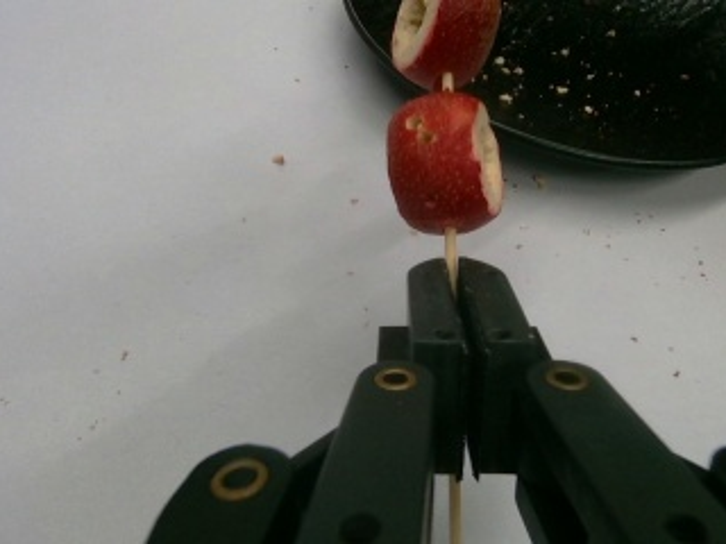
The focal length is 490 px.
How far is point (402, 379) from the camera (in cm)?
7.4
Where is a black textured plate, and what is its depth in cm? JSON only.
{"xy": [640, 85], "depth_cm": 21.8}
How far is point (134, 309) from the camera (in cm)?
13.9
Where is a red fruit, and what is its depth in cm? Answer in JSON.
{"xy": [443, 146], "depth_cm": 9.0}
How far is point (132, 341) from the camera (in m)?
0.134
